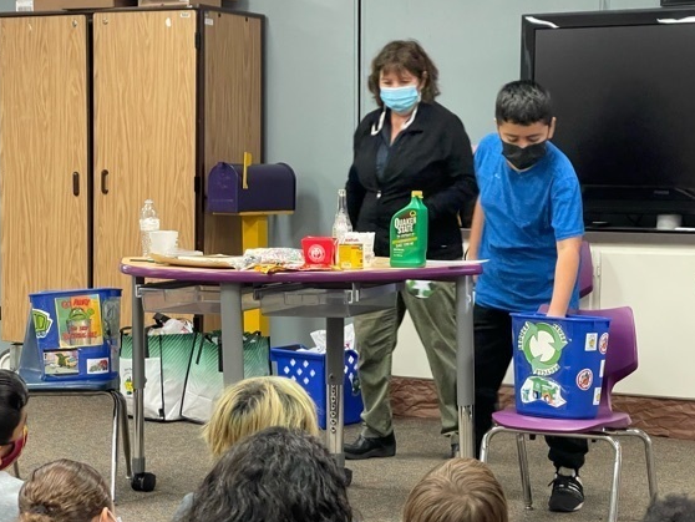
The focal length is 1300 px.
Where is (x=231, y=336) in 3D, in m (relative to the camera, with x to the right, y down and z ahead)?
(-0.34, 0.22, 3.80)

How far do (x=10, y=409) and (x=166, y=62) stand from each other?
3.63 m

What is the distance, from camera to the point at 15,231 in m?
6.45

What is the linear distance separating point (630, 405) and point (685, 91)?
1290 millimetres

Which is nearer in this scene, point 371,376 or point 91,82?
point 371,376

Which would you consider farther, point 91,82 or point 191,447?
point 91,82

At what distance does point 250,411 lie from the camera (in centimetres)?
247

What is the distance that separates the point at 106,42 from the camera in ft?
20.0

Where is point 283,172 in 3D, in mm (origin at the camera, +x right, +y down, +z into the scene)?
(-297, -410, 6042)

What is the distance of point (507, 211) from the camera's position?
158 inches

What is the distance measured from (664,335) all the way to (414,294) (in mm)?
1088

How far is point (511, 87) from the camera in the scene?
3.91 meters

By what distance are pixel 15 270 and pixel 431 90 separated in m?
2.75

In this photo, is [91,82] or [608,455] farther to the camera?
[91,82]

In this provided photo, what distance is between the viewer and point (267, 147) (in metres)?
6.35

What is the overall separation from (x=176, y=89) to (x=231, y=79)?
285 millimetres

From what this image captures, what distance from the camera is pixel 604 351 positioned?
3.64m

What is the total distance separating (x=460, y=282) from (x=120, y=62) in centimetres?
275

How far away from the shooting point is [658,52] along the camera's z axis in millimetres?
5280

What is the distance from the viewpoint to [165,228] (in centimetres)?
601

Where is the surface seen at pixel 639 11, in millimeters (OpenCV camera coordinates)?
(1185, -1011, 5299)
